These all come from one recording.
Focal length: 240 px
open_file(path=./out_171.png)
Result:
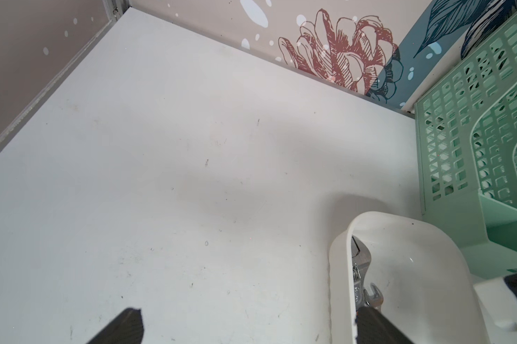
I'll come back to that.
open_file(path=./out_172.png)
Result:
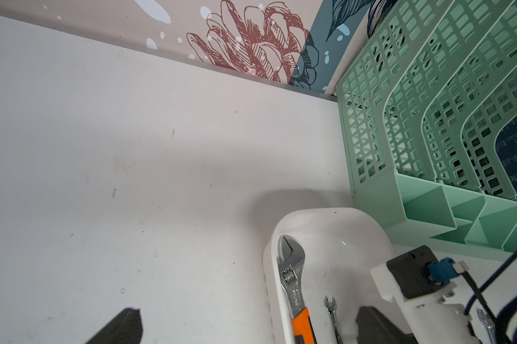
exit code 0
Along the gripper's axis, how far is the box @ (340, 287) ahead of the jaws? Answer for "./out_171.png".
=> Approximately 13.1 cm.
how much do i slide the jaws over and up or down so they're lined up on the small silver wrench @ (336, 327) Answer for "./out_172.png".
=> I'd say 10.9 cm to the right and 20.1 cm down.
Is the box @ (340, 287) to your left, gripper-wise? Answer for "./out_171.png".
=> no
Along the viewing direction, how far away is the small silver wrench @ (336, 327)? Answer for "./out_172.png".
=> Approximately 29.9 cm.
